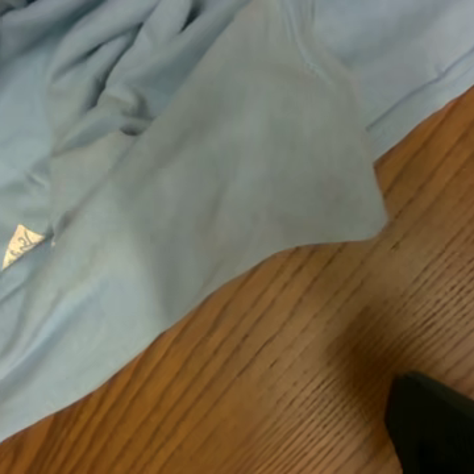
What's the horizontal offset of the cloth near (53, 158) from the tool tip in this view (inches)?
Estimate: 2.8in to the left.
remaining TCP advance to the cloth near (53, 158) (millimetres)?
Roughly 148mm.
